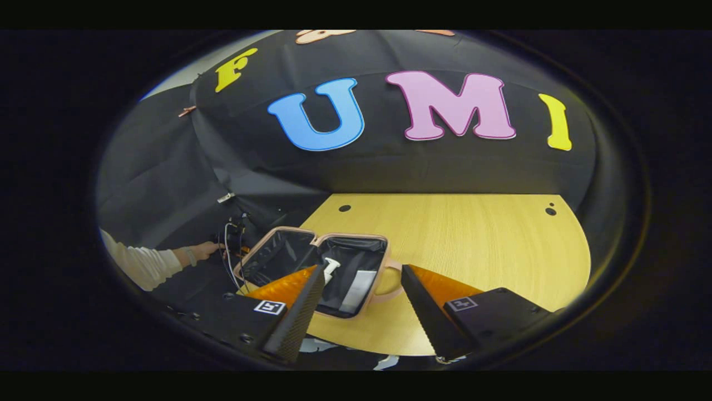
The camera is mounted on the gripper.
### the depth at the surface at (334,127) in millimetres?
498 millimeters

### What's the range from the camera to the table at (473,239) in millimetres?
411 millimeters

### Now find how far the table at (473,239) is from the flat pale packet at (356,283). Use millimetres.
373 millimeters

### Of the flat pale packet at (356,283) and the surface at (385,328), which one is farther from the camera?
The flat pale packet at (356,283)

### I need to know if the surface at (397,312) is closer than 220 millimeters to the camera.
No

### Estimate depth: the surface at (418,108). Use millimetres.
367 millimeters

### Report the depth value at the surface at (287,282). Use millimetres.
112 millimeters

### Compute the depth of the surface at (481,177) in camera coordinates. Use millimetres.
477 millimeters

